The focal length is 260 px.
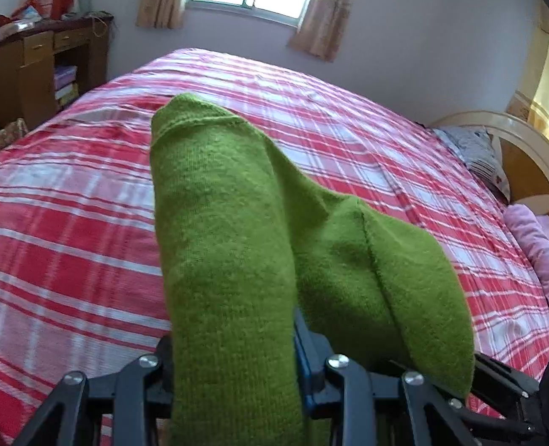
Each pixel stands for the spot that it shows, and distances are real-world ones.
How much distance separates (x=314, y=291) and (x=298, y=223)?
45 mm

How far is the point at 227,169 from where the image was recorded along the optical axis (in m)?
0.113

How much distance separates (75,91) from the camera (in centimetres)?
133.4

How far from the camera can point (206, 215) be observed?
0.095m

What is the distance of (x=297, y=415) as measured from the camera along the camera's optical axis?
6.5 centimetres

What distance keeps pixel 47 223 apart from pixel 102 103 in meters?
0.316

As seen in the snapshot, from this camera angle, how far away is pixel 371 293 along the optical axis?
0.130 meters

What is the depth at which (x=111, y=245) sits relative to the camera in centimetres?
17.4

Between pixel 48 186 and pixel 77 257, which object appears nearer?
pixel 77 257

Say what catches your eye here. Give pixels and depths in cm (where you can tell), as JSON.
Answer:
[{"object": "small green knitted garment", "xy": [242, 254], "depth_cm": 8.9}, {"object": "curved headboard", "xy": [537, 169]}, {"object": "wooden desk", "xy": [35, 72]}]

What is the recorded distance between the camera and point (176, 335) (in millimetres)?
72

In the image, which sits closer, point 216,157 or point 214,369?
point 214,369

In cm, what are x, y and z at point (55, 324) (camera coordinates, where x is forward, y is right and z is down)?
(12.0, -14.9, 6.7)

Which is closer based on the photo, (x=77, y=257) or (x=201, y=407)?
(x=201, y=407)

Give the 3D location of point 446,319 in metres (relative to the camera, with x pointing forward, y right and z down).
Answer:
(0.112, 0.097, 0.049)

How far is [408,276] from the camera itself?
129 millimetres

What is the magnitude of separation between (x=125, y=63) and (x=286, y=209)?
240.2 cm

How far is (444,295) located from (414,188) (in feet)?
1.480
